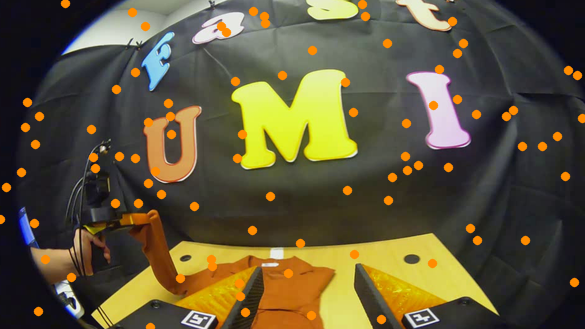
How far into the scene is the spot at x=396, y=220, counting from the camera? ~59.2 centimeters.
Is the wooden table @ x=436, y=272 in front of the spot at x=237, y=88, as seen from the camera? Yep.
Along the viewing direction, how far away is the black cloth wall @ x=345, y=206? ~59.6 centimeters.
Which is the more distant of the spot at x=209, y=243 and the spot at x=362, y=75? The spot at x=209, y=243.
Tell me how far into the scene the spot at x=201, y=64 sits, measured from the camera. ~63.5 centimeters.
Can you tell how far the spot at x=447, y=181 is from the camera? ~52.4 centimeters.
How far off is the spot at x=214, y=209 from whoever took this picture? ~67.7 centimeters.
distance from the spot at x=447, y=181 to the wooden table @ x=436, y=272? ~34.9 centimeters.
